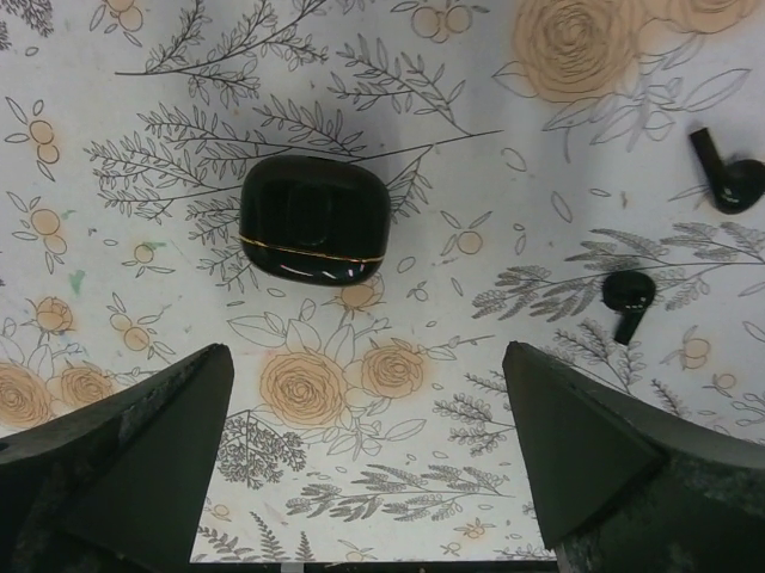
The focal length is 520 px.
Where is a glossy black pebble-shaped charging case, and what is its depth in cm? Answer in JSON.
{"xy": [314, 205], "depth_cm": 17.3}
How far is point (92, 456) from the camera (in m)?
0.077
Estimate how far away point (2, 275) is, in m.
0.225
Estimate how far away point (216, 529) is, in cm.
27.2
